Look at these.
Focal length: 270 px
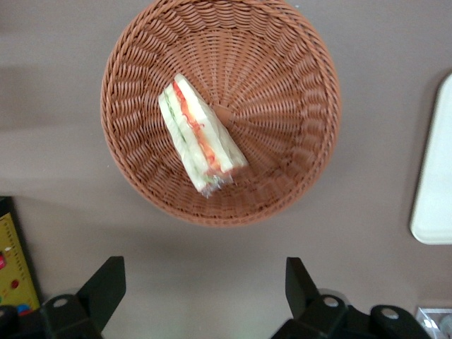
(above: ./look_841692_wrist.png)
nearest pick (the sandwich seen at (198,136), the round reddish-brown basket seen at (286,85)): the sandwich
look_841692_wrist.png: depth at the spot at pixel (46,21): 35cm
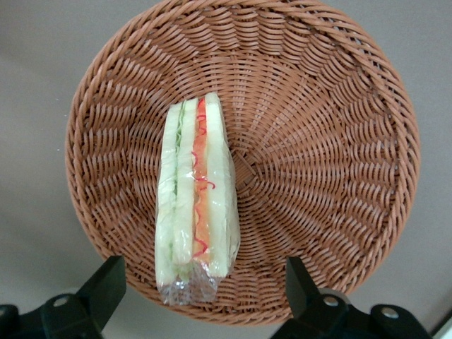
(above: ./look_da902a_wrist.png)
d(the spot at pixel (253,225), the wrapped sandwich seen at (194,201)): 11cm
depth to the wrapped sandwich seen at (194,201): 19cm
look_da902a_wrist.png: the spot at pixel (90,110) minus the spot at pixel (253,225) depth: -6cm
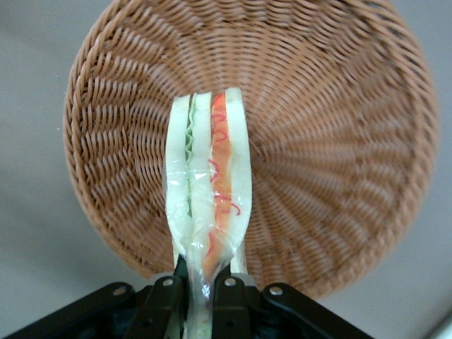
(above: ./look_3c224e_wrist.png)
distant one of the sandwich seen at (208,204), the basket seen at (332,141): the basket
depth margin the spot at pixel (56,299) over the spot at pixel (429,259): 7cm
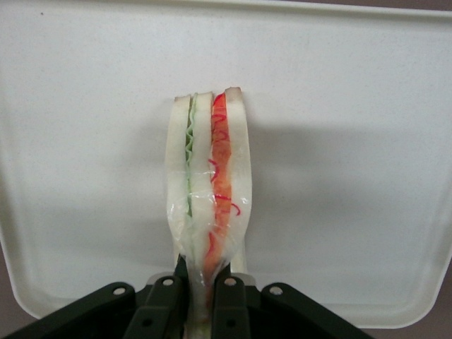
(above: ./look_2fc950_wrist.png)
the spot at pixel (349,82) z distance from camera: 20cm
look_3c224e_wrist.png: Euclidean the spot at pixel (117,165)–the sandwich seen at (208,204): 16cm
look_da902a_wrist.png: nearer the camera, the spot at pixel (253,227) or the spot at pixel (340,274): the spot at pixel (340,274)
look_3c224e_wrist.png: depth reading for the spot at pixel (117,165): 26cm
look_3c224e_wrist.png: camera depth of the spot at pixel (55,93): 27cm
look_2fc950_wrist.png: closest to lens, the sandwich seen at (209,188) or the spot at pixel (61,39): the sandwich seen at (209,188)
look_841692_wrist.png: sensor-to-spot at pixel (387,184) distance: 41cm
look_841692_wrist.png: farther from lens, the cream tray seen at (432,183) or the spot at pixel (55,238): the spot at pixel (55,238)
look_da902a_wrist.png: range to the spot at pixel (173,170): 20cm
